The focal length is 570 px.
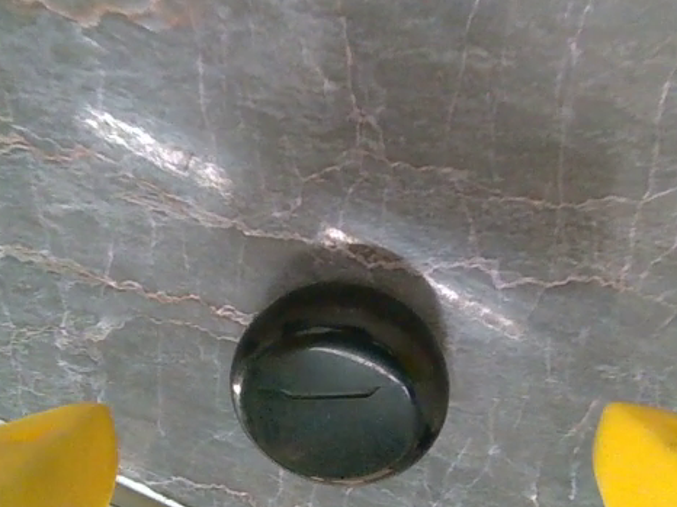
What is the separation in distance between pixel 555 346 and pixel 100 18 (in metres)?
0.12

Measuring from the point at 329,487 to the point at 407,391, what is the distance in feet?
0.18

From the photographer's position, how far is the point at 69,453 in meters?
0.08

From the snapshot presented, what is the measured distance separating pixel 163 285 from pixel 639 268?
110mm

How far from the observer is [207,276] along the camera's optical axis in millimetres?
138

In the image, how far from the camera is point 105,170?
5.16 inches

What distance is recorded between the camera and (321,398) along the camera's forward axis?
0.12m

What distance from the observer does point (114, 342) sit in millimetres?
150

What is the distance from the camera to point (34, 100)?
127mm

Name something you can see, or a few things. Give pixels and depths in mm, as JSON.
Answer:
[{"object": "round black case", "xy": [340, 381], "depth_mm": 120}]

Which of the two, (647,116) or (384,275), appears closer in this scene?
(647,116)

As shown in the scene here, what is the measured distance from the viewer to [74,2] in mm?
116

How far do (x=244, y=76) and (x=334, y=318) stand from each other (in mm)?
54

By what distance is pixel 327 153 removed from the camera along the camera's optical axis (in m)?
0.12

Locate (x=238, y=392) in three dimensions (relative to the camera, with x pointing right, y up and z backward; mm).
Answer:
(-22, -30, -127)

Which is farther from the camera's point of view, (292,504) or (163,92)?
(292,504)

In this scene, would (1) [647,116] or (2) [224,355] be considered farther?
(2) [224,355]

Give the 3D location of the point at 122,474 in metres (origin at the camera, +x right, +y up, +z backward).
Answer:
(-0.062, -0.064, -0.169)
